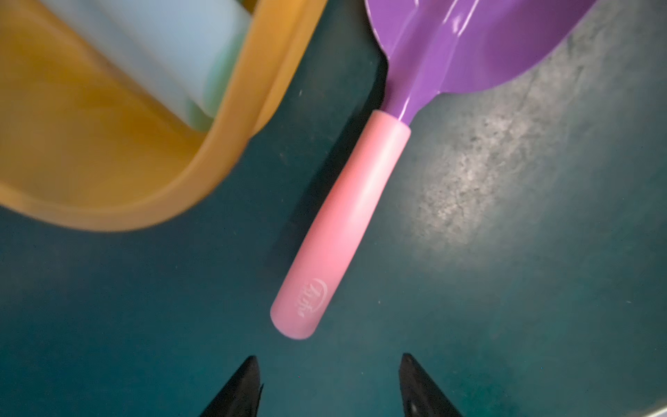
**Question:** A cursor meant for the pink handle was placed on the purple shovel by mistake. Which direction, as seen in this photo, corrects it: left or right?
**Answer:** Left

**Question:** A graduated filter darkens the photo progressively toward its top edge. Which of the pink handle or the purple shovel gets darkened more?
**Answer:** The purple shovel

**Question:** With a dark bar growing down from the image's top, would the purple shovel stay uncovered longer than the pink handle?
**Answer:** No

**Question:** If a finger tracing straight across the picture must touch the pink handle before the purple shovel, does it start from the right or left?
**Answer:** Left

